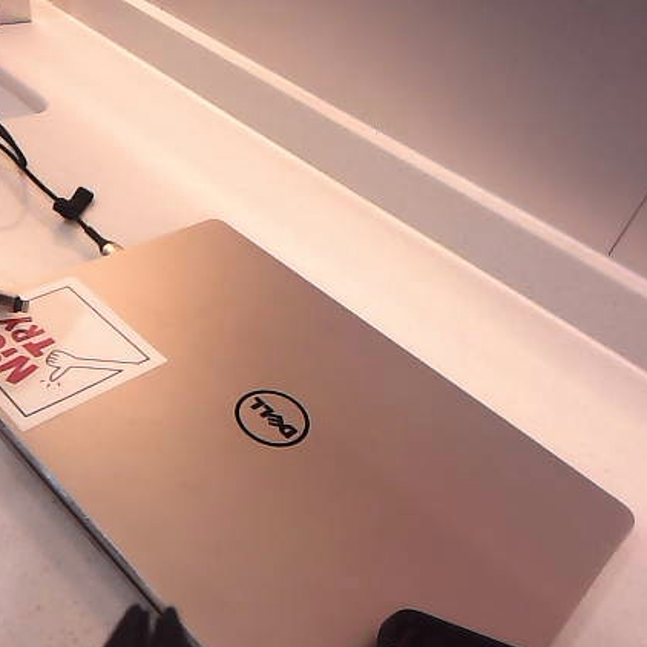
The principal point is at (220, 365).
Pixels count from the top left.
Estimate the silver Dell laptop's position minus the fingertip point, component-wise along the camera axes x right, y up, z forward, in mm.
(44, -20, 241)

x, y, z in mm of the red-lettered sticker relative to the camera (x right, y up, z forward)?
(-90, 3, 369)

